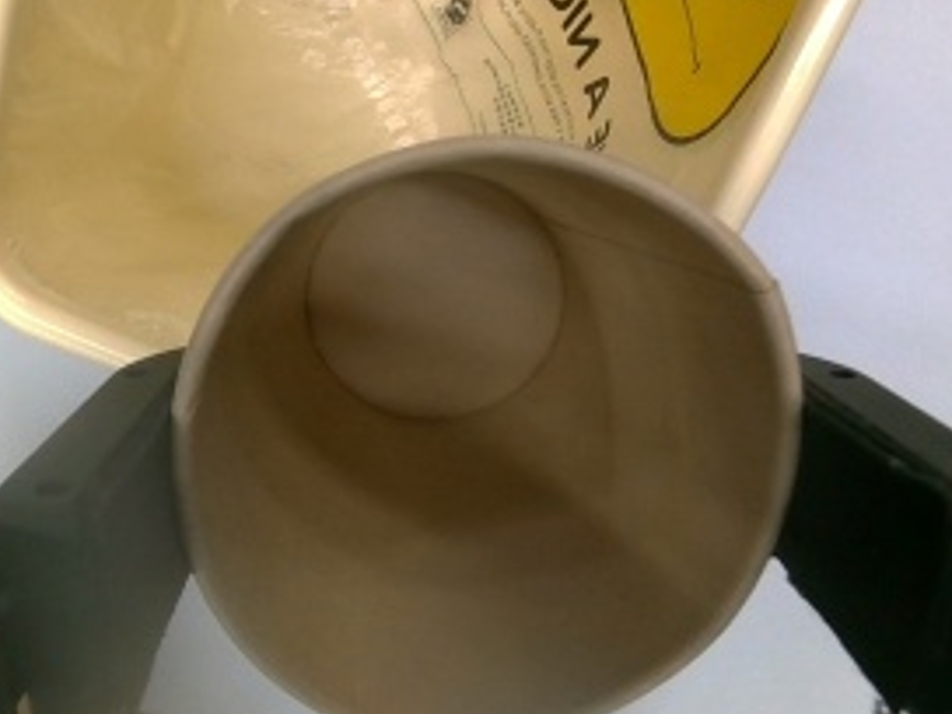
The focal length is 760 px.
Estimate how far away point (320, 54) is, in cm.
27.5
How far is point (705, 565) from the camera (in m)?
0.083
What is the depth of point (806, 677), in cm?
37.7
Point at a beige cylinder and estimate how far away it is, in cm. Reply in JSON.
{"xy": [488, 400], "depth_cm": 16.0}
